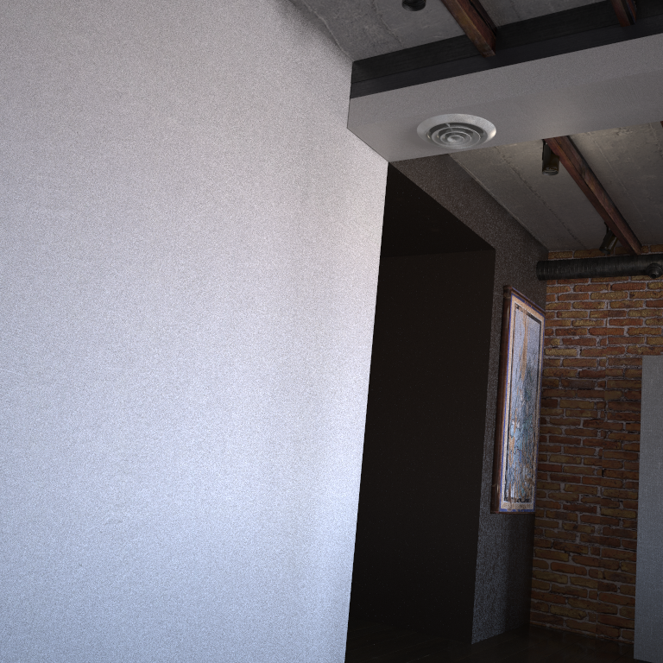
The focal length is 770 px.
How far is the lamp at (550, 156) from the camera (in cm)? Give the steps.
Endpoints: (545, 140), (545, 174)
True span: about 17.5 cm
Span in pixels = 174 - 140 = 34 px
Distance = focal length * true span / span in pixels = 770 * 17.5 / 34 = 396.3 cm
